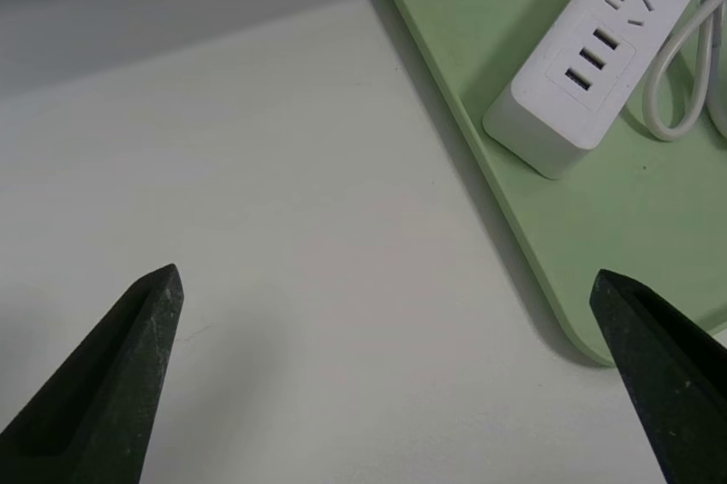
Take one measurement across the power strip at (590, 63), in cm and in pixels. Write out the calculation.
True span ≈ 4.7 cm
Edge pixels: (548, 31), (630, 93)
Apparent span = √((630 − 548)² + (93 − 31)²) = 103 px
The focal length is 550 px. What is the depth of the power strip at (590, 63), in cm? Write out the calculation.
Depth = focal length × true span ÷ apparent span = 550 × 4.7 ÷ 103 = 25.1 cm
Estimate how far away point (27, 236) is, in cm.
23.0
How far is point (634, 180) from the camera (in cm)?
27.8
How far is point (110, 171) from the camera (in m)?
0.241
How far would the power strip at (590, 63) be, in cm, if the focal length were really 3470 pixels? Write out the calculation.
Depth = focal length × true span ÷ apparent span = 3470 × 4.7 ÷ 103 = 158.3 cm
